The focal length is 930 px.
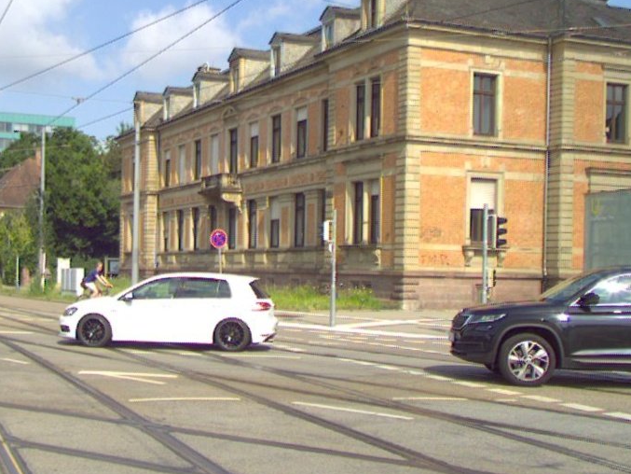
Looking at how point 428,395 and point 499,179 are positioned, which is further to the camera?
point 499,179

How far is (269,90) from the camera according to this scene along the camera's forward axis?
49.0 m

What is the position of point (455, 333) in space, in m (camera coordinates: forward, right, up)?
(14.17, 1.98, -1.37)

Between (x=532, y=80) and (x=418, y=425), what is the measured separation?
33.2m

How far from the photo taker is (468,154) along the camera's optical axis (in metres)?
38.6

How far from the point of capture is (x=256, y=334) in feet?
54.9

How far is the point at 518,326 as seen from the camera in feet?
44.3

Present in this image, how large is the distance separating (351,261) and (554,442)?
104ft

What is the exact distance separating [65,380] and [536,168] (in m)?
31.5

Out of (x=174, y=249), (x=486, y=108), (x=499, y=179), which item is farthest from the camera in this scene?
(x=174, y=249)

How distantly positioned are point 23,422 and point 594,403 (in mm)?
6595

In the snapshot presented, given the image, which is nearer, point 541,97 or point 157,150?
point 541,97

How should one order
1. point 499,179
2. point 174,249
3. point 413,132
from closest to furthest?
point 413,132 < point 499,179 < point 174,249

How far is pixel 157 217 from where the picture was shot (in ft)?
206

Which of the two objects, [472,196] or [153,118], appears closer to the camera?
[472,196]

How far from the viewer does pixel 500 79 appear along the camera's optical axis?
39663 mm

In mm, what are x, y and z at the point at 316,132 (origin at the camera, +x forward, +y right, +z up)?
(44769, -77, 4774)

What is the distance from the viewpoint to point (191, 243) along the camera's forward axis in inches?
2283

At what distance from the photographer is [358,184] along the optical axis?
40.8 meters

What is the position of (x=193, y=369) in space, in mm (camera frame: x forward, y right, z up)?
(13275, -1769, -1847)

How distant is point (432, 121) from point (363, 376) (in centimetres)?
2559

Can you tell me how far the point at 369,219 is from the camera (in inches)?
1562

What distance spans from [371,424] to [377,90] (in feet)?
103
